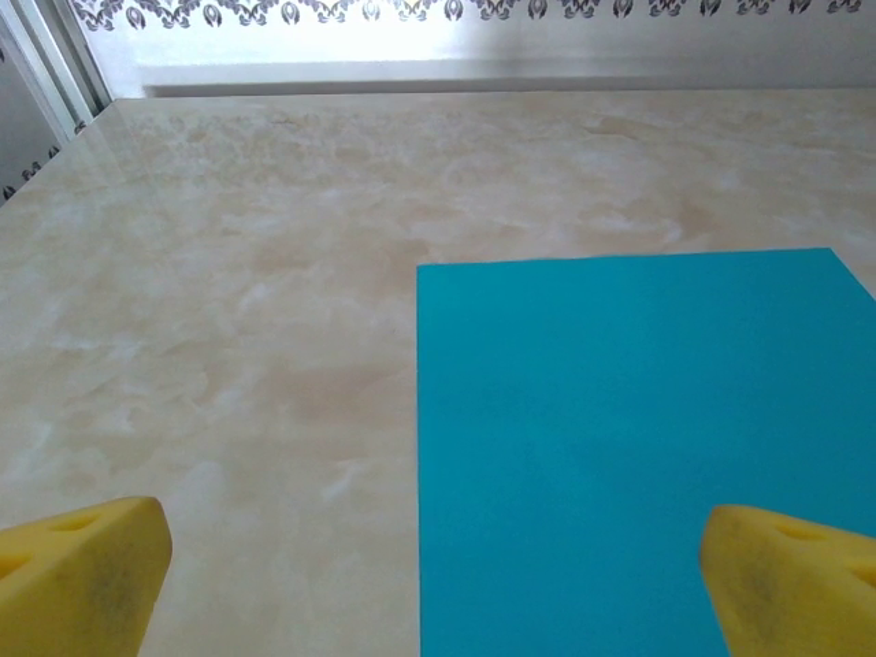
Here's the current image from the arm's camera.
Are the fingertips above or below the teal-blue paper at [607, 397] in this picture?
Below.
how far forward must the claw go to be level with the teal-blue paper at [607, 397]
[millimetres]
99 mm.
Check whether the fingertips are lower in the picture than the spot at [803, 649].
No.
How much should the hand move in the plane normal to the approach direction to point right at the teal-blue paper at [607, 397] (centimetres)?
6.4 cm to the right; 3.7 cm down.
